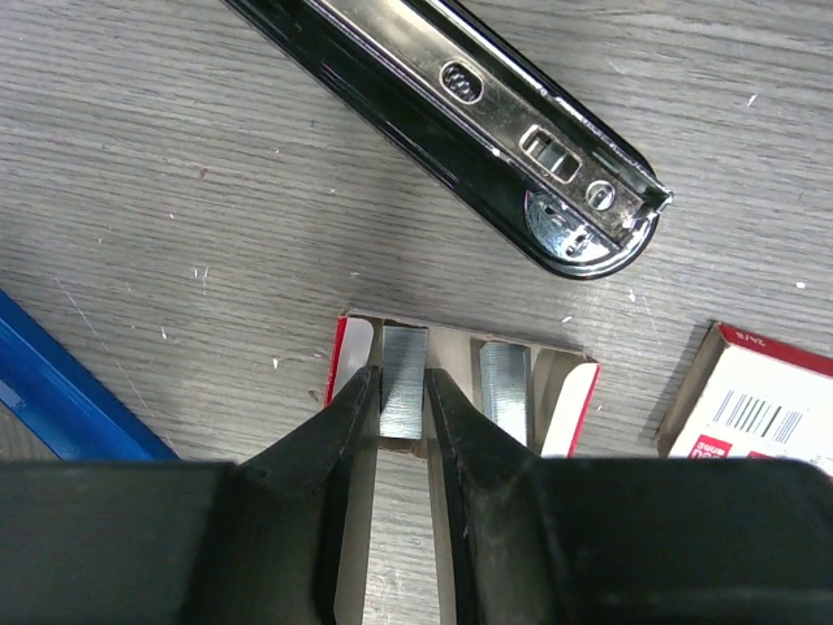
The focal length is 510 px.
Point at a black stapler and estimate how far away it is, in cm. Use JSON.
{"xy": [454, 106], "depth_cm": 10.6}
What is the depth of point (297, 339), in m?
0.151
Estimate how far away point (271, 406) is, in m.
0.157
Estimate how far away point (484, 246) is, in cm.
14.1
